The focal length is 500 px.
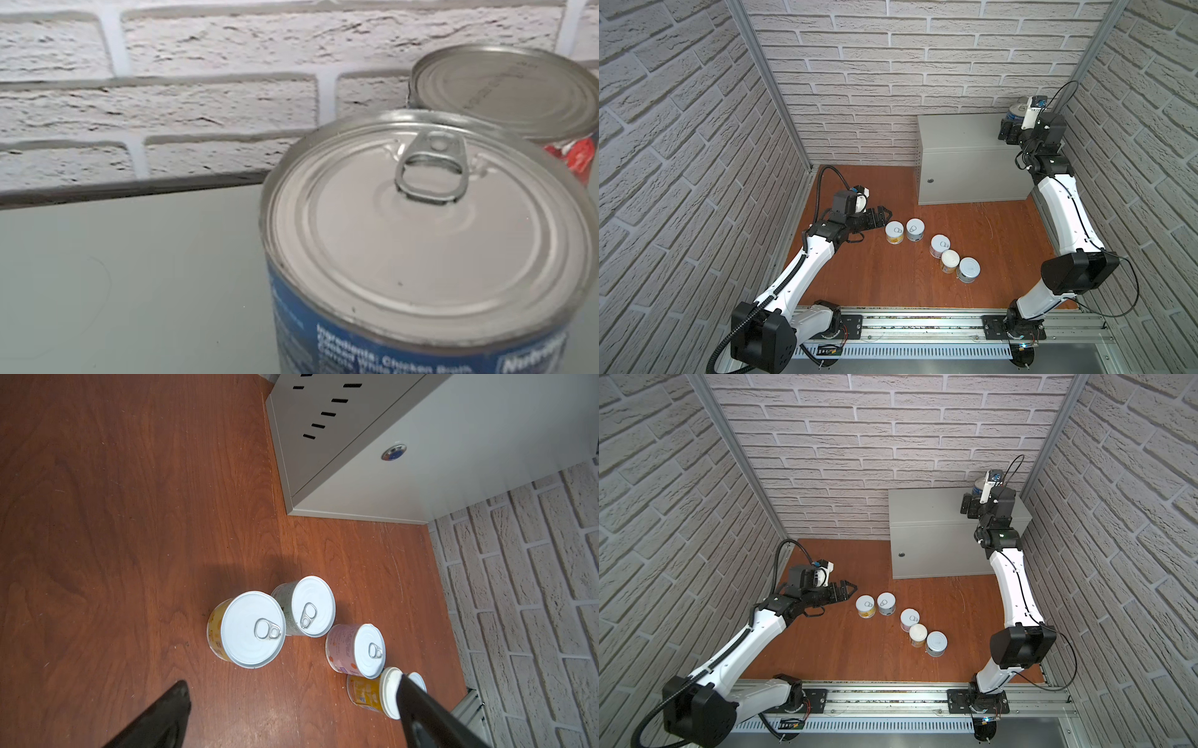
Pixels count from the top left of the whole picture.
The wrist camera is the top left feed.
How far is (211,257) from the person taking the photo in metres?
0.275

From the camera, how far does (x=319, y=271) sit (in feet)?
0.365

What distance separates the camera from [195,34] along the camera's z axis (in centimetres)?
33.1

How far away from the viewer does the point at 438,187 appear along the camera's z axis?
0.130 m

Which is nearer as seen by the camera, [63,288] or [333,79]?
[63,288]

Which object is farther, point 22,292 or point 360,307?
point 22,292

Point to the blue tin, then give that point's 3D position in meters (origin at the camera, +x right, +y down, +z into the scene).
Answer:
(422,362), at (0.025, 0.033, 0.101)

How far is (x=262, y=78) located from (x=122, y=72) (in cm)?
9.5

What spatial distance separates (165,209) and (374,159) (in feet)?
0.644

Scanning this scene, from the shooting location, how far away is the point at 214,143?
385 mm

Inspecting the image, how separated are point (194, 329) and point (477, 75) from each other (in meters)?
0.166

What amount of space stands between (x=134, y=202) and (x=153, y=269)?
5.7 centimetres

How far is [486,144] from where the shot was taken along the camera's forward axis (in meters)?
0.142

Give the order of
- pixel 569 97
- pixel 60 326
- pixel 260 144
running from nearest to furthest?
pixel 569 97 < pixel 60 326 < pixel 260 144

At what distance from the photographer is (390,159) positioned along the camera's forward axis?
0.451 ft

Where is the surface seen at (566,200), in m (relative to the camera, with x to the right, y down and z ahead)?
(0.069, 0.003, 0.123)

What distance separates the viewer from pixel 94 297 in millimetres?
259

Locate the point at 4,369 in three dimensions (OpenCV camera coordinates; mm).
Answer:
(-127, 73, 232)
